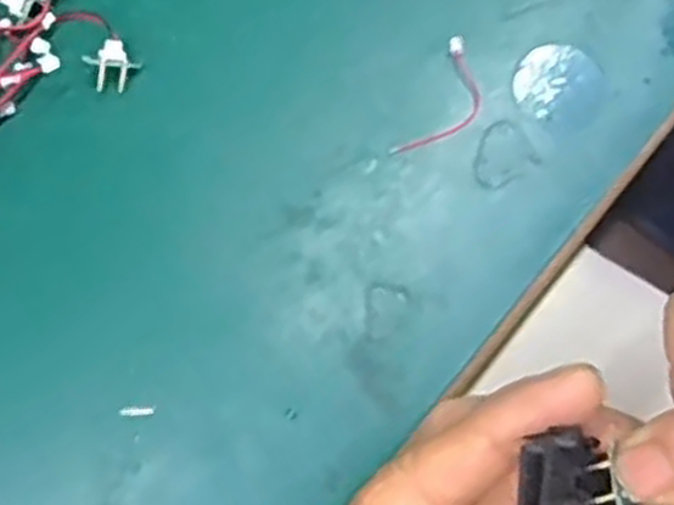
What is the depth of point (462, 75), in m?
0.30
